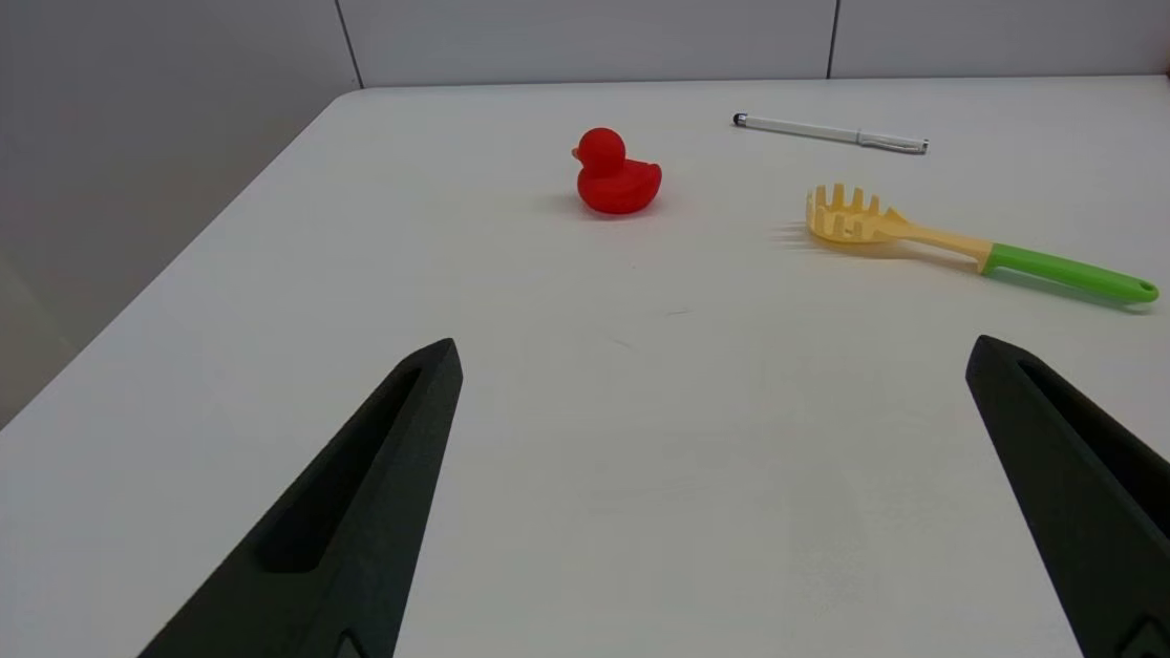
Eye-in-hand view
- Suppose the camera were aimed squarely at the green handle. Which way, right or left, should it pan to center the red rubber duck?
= left
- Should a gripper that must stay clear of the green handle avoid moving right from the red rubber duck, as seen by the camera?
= yes
